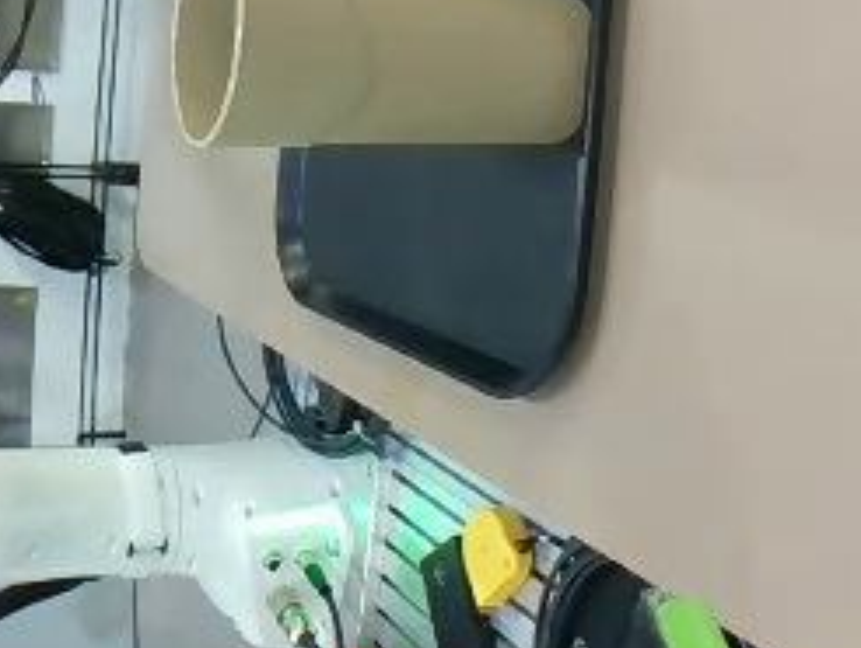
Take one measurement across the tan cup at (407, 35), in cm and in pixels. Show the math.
True size: about 16.7 cm
Edge pixels: (173, 35), (586, 35)
Size in pixels = 586 - 173 = 413 px
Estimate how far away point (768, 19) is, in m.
0.402
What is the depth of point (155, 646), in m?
4.257
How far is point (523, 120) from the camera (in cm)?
49.6
